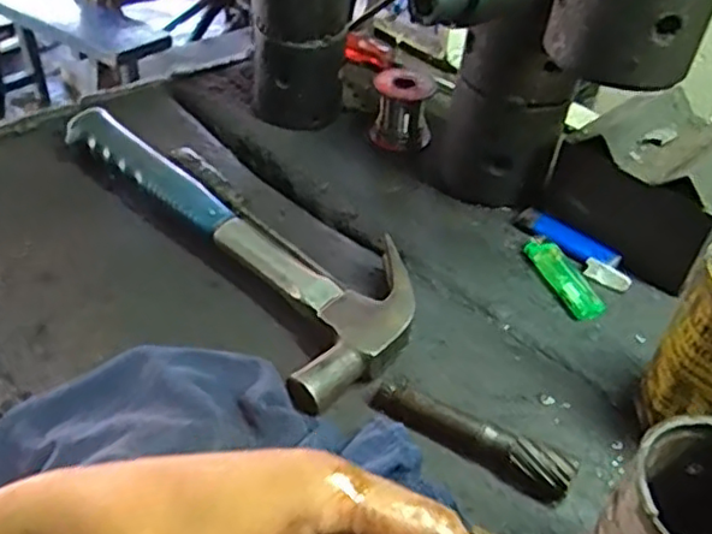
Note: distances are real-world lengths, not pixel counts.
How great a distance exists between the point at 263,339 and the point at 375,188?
0.180 m

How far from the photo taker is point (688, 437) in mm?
304

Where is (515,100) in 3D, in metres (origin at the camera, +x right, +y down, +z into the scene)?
(0.114, -0.120, 0.524)

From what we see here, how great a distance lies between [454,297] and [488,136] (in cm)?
13.1

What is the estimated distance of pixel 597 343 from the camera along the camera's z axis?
0.481m

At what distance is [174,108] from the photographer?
0.679 metres

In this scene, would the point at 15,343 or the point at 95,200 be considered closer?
the point at 15,343

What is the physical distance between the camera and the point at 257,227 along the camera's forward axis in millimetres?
543

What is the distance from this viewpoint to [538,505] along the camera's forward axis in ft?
1.270

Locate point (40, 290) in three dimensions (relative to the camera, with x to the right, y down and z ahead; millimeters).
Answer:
(-212, 16, 489)

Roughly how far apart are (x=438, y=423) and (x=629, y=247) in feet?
0.954

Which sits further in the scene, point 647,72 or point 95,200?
point 95,200

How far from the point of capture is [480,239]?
0.557 meters

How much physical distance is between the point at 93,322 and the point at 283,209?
172mm

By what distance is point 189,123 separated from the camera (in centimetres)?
66.4

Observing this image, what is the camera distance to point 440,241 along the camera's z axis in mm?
558

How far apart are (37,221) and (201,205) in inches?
5.13

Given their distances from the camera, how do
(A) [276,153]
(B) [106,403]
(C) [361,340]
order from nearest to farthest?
(B) [106,403], (C) [361,340], (A) [276,153]

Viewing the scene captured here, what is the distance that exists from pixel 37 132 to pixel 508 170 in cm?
39.2

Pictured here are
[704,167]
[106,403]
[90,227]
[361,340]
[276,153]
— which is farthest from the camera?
[276,153]

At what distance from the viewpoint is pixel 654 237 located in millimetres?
612

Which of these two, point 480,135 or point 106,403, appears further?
point 480,135

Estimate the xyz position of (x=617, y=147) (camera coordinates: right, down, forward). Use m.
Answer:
(0.185, -0.085, 0.516)
